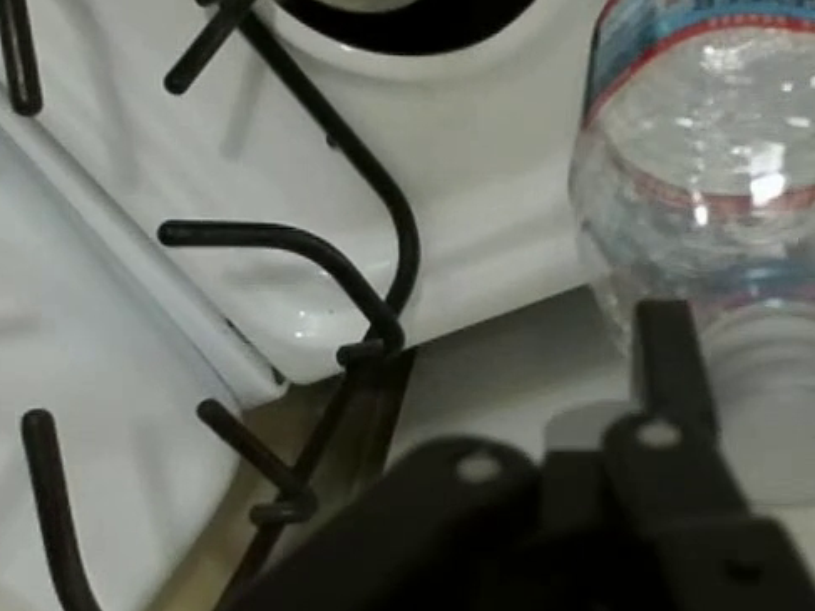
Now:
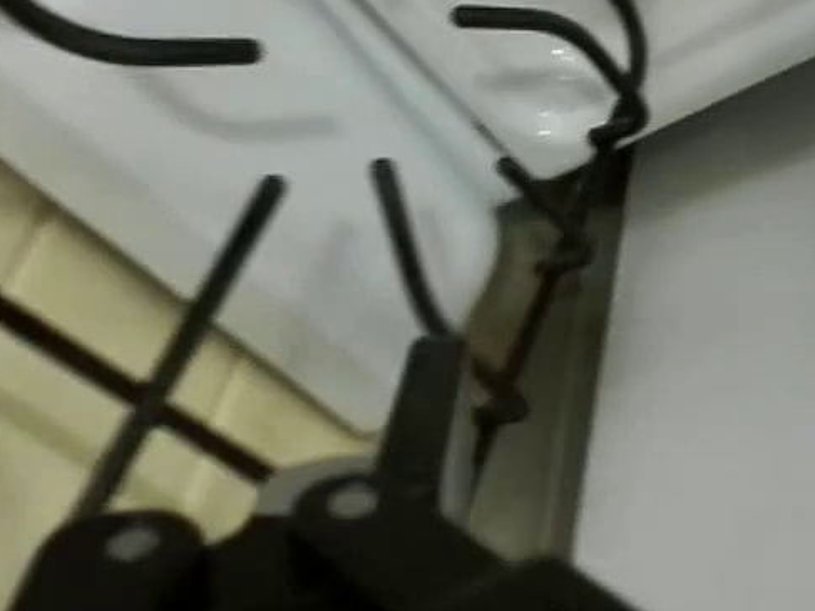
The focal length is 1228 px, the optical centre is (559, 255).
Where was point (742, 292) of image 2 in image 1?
hidden
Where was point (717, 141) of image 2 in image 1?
[505, 351]
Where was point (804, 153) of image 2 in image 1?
[591, 372]
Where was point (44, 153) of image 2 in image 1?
out of view
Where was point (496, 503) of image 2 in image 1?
out of view
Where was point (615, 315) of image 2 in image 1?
hidden
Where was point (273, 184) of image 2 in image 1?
out of view
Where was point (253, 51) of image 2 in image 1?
out of view
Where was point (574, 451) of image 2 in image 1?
out of view
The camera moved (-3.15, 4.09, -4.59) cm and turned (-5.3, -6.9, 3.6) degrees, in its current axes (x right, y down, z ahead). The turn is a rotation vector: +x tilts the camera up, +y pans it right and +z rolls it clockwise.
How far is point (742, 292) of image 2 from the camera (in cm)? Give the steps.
Match in image 1: hidden, so can't triangulate
Estimated depth ≈ 48.4 cm
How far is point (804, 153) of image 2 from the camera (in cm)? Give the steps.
Match in image 1: (591, 372)
Lens distortion: small
Corrected for the turn = (591, 372) rotated by (5.3, 6.9, -3.6) degrees = (743, 252)
Shift in y = 252 - 153 = 99 px
Pixels from centre = 252 - 255 = -3 px
Depth = (focal length × move down - pixels from centre × move ahead) / shift = (1228 × 4.09 - (-3) × (-4.59)) / 99 = (5022.52 - 13.77) / 99 = 5008.75 / 99 = 50.6 cm
